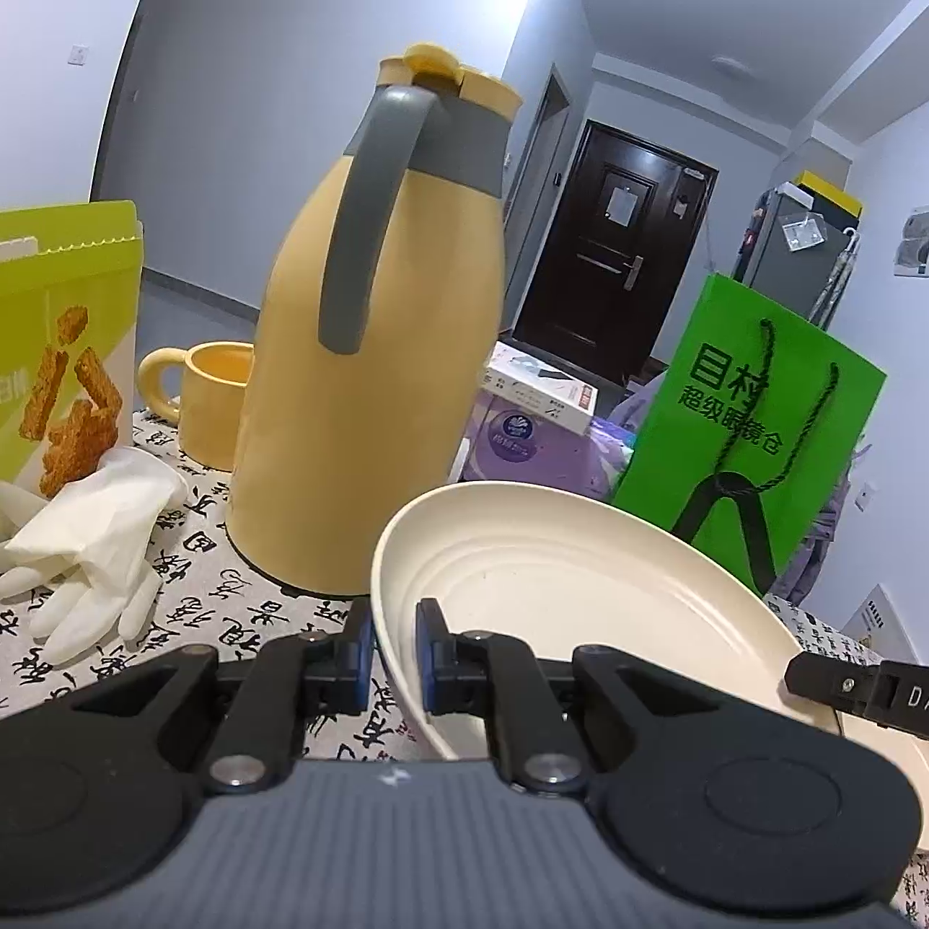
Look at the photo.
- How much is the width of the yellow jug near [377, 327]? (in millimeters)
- 127mm
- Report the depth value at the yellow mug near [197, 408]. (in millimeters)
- 408mm
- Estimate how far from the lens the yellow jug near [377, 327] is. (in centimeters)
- 25.2cm
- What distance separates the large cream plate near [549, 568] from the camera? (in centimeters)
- 22.3cm
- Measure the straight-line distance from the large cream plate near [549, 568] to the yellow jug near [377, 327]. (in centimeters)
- 13.7cm
